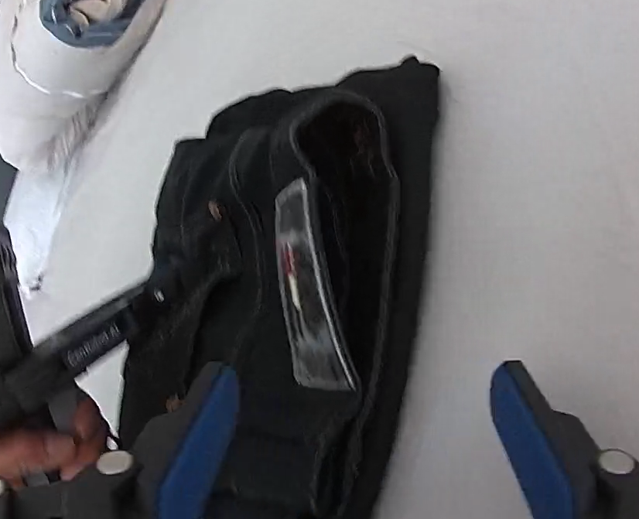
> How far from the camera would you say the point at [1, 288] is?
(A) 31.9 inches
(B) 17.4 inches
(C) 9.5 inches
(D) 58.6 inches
C
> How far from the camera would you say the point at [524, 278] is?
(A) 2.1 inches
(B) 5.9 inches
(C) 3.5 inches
B
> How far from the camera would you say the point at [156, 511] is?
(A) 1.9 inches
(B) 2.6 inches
B
